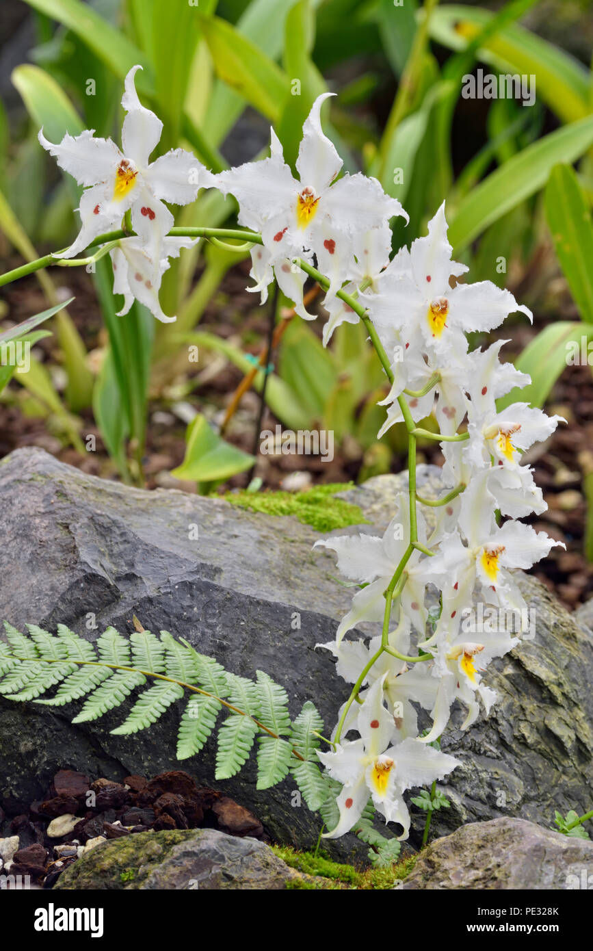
Quick one: is the white orchid flower at pixel column 309, row 202 under 3.9 cm wide?
(A) No
(B) Yes
A
What would the orchid flower cluster measure tip to tip?
(A) 22.6 cm
(B) 47.3 cm
(C) 32.7 cm
C
